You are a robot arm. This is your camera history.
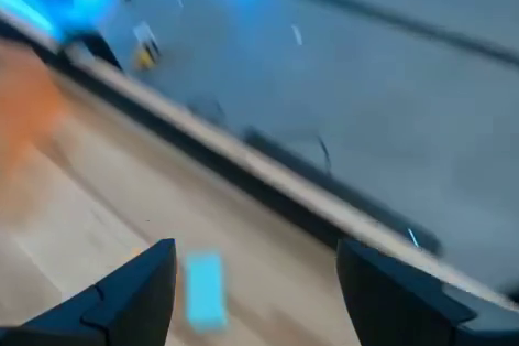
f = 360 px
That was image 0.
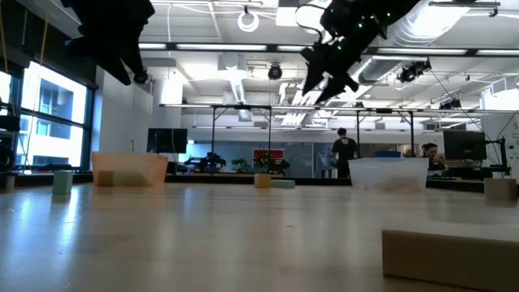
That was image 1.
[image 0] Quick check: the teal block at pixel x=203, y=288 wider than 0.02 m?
yes
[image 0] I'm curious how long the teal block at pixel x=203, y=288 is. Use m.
Around 0.069 m long.
